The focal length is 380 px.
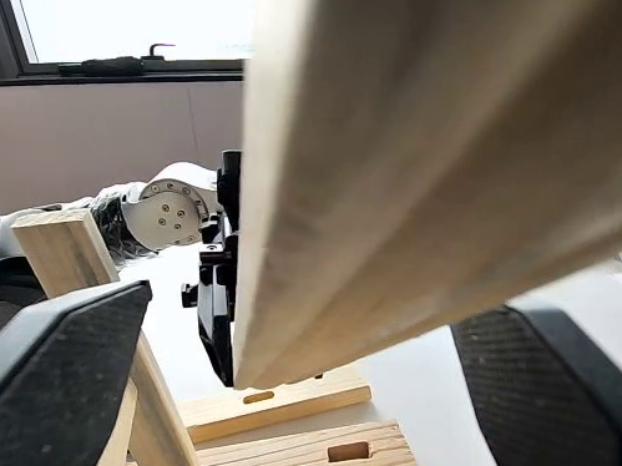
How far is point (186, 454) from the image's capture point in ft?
0.84

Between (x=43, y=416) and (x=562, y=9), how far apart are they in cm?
9.0

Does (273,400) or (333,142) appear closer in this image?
(333,142)

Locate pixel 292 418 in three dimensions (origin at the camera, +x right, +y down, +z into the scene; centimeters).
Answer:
(-1.8, 17.5, 34.4)

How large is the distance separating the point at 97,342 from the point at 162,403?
191 millimetres

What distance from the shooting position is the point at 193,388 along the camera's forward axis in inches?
15.13

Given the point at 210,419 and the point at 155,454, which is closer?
the point at 155,454

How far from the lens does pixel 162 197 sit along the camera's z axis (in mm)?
295

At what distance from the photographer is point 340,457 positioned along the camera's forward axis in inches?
11.35

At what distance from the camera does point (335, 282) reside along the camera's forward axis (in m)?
0.06

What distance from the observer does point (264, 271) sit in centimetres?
6.4

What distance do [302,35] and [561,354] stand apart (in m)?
0.06

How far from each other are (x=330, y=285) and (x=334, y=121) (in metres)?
0.03

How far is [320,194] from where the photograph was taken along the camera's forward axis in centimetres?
5.1

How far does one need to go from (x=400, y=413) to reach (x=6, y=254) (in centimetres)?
38.6

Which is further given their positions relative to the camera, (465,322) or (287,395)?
(287,395)

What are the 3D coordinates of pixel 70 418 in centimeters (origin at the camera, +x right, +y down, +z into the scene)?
(-4.4, 3.4, 6.6)

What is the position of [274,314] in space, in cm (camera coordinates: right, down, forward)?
(-0.9, 2.1, 9.3)

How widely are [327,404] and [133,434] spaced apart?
177 millimetres

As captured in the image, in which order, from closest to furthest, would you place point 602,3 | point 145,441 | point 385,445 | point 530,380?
point 602,3 < point 530,380 < point 145,441 < point 385,445

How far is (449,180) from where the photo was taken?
0.152ft

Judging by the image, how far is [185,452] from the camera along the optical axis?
10.12 inches

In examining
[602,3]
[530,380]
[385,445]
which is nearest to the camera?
[602,3]
